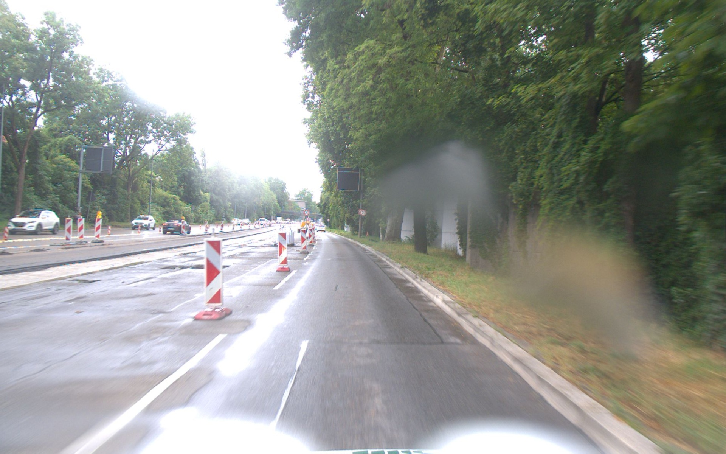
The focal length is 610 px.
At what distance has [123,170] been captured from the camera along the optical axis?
70.5m

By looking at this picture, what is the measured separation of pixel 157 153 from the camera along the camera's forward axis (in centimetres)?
7738

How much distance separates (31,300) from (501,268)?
46.3ft

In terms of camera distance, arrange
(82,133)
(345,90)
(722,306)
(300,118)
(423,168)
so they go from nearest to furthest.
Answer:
(722,306) → (345,90) → (423,168) → (82,133) → (300,118)

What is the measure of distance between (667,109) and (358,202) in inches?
2395

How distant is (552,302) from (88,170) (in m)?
54.4

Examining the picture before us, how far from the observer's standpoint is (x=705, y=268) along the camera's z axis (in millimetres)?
7900

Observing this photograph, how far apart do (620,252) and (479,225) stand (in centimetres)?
1191

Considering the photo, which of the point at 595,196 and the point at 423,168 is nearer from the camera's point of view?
the point at 595,196

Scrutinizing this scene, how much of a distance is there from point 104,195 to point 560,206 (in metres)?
60.9

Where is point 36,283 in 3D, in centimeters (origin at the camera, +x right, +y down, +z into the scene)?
(-807, 139, 1481)

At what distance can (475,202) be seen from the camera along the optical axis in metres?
25.3

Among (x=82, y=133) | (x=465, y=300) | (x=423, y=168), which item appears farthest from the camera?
(x=82, y=133)

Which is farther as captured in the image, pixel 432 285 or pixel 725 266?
pixel 432 285

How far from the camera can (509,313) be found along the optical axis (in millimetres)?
9414

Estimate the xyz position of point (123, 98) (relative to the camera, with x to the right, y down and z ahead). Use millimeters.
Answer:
(-26936, -13029, 67103)

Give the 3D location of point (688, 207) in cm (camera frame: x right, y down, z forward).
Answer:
(378, -18, 722)

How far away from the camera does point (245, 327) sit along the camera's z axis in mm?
9050

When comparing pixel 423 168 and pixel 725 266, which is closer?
pixel 725 266

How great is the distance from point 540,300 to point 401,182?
1970 cm

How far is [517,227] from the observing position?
17385 mm

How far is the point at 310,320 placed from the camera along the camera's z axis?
32.1ft

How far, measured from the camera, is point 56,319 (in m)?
9.61
